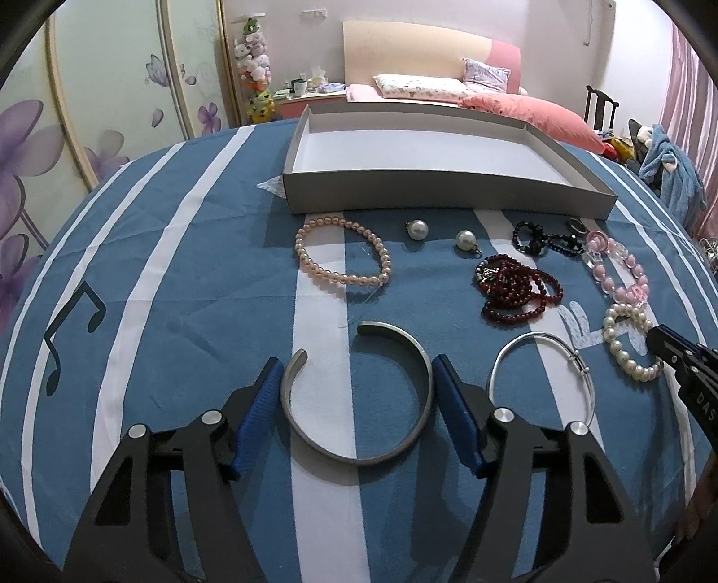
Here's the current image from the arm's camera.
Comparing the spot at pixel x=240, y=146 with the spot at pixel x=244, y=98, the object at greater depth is the spot at pixel x=244, y=98.
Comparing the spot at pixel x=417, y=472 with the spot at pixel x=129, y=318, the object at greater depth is the spot at pixel x=129, y=318.
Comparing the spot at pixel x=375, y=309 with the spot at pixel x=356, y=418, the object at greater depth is the spot at pixel x=375, y=309.
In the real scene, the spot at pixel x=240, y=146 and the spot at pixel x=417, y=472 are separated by 0.364m, point to point.
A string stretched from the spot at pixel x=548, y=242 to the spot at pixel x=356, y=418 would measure 0.182m.
